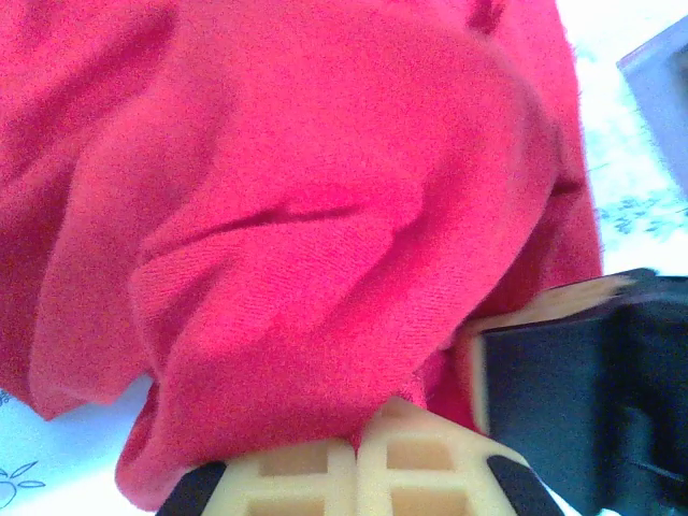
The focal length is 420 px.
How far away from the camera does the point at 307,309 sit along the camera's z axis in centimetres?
6.8

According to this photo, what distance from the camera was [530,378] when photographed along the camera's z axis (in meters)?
0.114

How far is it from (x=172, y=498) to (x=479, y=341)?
0.308 ft

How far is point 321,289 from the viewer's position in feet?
0.227

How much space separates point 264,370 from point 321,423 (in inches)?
0.50

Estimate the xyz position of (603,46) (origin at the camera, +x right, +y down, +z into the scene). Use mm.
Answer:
(183, -152, 297)

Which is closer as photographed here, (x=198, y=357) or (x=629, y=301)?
(x=198, y=357)

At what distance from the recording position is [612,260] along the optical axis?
25.0 centimetres

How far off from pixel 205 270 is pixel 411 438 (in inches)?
1.77

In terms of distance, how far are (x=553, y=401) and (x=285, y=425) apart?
7.9cm

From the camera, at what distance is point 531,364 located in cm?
11.3

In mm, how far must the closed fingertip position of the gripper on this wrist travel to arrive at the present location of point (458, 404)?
61

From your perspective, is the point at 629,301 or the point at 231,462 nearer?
the point at 231,462

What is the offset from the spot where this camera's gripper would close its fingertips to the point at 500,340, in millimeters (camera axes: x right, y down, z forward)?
(42, -11, 25)

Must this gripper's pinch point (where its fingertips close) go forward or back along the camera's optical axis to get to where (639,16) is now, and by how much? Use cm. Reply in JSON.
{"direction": "forward", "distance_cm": 22.9}

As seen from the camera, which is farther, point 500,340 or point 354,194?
point 500,340

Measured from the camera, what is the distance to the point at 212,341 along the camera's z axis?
0.208 feet

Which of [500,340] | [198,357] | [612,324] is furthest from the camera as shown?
[500,340]

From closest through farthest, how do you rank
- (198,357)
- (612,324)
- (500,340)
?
(198,357) → (612,324) → (500,340)

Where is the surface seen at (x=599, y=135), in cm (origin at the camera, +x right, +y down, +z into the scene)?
(16.5, -8.1, 27.2)

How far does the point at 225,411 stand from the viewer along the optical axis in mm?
65

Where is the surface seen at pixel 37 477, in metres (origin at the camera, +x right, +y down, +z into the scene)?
(-0.097, 0.069, 0.130)

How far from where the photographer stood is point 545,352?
0.109 m

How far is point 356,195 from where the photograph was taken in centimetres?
7.7

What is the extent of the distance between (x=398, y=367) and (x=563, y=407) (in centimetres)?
6.6

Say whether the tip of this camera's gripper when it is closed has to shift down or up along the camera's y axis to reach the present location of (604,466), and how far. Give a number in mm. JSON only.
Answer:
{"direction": "down", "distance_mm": 18}

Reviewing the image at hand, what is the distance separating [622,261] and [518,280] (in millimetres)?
160
